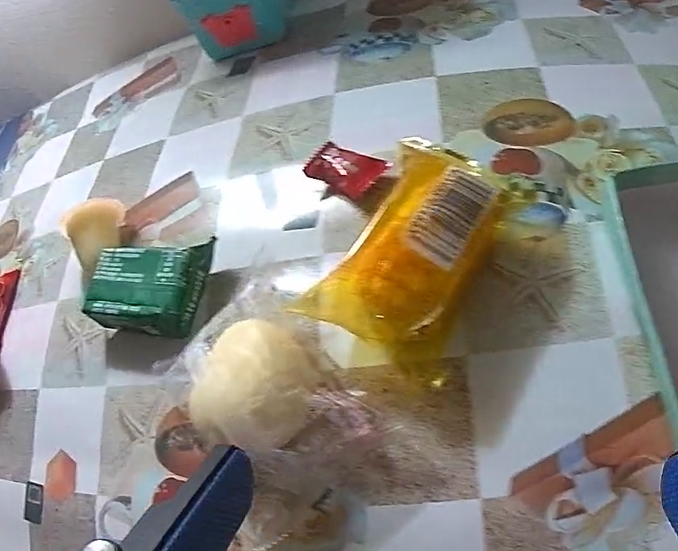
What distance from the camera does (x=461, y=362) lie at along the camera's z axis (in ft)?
0.67

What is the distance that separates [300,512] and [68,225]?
221 mm

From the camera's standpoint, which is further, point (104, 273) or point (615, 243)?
point (104, 273)

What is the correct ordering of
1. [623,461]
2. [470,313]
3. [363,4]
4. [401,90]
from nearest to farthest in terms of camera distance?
1. [623,461]
2. [470,313]
3. [401,90]
4. [363,4]

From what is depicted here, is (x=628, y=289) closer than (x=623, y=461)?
No

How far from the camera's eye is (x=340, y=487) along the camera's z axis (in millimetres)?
193

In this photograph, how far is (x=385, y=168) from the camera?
0.841 feet

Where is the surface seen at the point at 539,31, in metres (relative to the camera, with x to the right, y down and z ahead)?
(0.131, -0.174, 0.294)

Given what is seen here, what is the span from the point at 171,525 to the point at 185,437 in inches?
6.20

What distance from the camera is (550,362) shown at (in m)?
0.19

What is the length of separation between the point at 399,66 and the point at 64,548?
361 millimetres

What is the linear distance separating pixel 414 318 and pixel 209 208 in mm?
162

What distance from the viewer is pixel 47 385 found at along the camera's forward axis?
0.896 ft

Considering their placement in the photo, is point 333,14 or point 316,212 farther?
point 333,14

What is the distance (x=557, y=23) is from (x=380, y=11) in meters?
0.14

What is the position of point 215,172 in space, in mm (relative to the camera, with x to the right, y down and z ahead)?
(-81, -65, 307)

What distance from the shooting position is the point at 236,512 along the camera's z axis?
0.325 feet

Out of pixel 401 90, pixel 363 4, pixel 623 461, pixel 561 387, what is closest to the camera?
pixel 623 461

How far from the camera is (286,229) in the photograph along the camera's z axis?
266mm

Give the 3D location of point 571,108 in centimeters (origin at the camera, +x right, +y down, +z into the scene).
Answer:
(13.1, -10.0, 25.2)

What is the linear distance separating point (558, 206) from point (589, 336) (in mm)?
70

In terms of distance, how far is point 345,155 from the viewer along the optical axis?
259mm

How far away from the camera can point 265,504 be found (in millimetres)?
184
